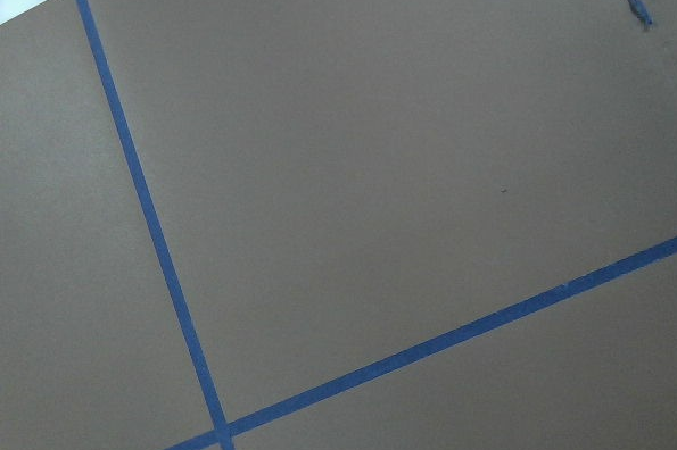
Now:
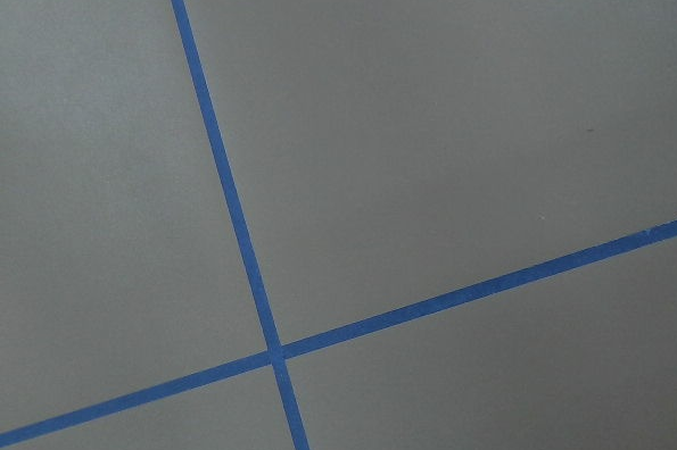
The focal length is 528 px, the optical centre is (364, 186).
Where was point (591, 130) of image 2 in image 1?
[504, 190]
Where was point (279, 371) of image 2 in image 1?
[226, 448]
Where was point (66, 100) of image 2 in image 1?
[11, 196]
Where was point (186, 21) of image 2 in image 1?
[120, 112]
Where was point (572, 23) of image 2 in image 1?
[479, 90]
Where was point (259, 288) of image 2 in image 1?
[203, 367]
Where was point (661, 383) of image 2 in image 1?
[591, 434]
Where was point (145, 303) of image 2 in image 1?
[95, 391]
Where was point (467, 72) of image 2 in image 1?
[385, 143]
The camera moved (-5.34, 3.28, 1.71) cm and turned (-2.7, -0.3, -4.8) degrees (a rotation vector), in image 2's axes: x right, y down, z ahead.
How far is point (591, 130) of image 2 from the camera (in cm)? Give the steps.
Same point in image 1: (504, 190)
Lens distortion: small
With the camera's turn undone = (504, 190) rotated by (2.7, 0.3, 4.8) degrees = (507, 177)
Parallax in x = 507 - 591 = -84 px
Pixels from centre = 507 - 364 = 143 px
Depth = (focal length · move right - pixels from centre · move ahead) / parallax = (528 · (-5.34) - 143 · 1.71) / (-84) = (-2819.52 - 244.53) / (-84) = -3064.05 / (-84) = 36.5 cm
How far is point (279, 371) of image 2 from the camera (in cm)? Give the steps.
Same point in image 1: (226, 448)
Lens distortion: small
With the camera's turn undone = (226, 448) rotated by (2.7, 0.3, 4.8) degrees = (212, 405)
Parallax in x = 212 - 279 = -67 px
Pixels from centre = 212 - 364 = -152 px
Depth = (focal length · move right - pixels from centre · move ahead) / parallax = (528 · (-5.34) - (-152) · 1.71) / (-67) = (-2819.52 - (-259.92)) / (-67) = -2559.6 / (-67) = 38.2 cm
